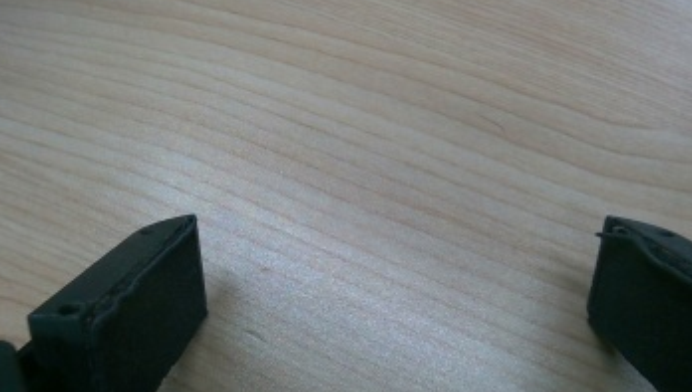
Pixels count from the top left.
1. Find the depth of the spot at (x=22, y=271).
Approximately 104 millimeters.
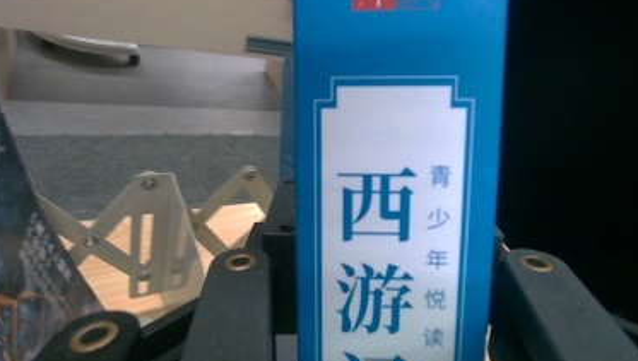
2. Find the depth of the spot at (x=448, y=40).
Approximately 58 millimeters.
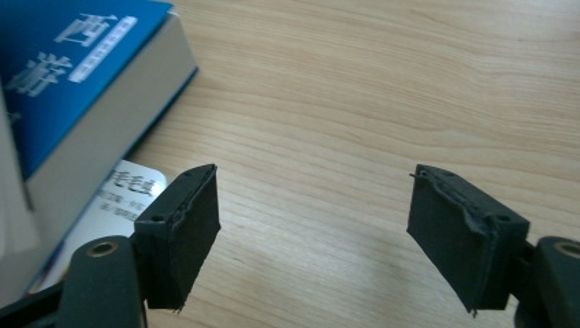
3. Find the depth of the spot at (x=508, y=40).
Approximately 178 millimeters.
